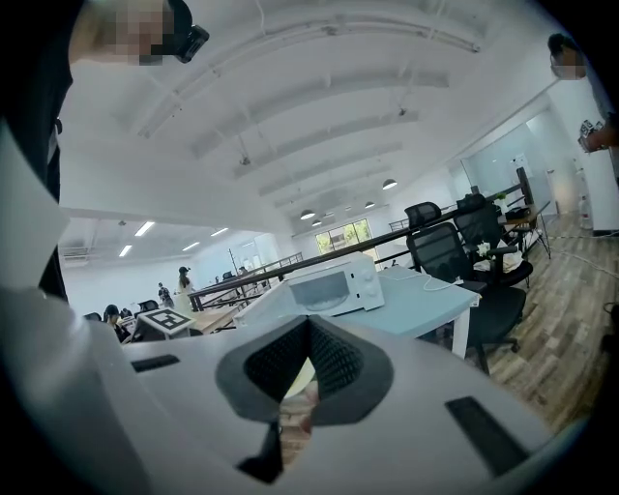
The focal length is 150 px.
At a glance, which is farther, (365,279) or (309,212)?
(309,212)

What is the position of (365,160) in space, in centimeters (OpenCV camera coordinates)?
(189.7, -288.2, 446.1)

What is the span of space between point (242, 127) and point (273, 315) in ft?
10.068

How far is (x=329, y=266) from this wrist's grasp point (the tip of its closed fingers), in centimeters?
61.2

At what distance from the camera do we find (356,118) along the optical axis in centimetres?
284.6

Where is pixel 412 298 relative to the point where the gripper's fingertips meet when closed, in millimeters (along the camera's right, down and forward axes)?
(488, 199, 475)

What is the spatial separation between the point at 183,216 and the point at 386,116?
17.092ft

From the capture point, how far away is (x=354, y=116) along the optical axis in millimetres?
2767

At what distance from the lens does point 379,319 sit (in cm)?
53.4

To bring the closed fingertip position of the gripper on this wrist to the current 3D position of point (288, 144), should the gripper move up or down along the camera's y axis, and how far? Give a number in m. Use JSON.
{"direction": "up", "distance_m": 2.604}

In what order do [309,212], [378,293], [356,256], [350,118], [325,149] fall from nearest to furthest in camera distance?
[378,293], [356,256], [350,118], [325,149], [309,212]

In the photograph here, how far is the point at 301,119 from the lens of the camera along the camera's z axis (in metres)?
2.546

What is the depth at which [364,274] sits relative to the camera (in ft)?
2.044

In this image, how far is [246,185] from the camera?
4.273 m

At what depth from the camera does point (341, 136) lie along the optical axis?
332.1 centimetres

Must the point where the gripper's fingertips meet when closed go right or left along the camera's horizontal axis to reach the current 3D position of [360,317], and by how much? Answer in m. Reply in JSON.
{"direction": "right", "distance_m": 0.235}

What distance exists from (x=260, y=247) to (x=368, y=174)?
493.2 cm

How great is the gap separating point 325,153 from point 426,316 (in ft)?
15.055

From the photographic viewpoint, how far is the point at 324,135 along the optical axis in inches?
126.86

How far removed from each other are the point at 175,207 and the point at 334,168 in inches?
172.46

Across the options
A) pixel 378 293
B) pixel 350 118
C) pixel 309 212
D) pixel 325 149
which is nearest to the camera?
pixel 378 293

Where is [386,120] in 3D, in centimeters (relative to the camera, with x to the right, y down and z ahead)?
(203.8, -331.8, 293.3)

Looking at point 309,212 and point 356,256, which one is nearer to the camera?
point 356,256

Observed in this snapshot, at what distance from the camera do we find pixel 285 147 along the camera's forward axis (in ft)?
10.899

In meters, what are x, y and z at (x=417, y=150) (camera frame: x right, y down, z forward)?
(3.775, -3.319, 3.925)

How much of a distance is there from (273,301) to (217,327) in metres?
1.023

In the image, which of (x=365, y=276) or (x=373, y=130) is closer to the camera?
(x=365, y=276)
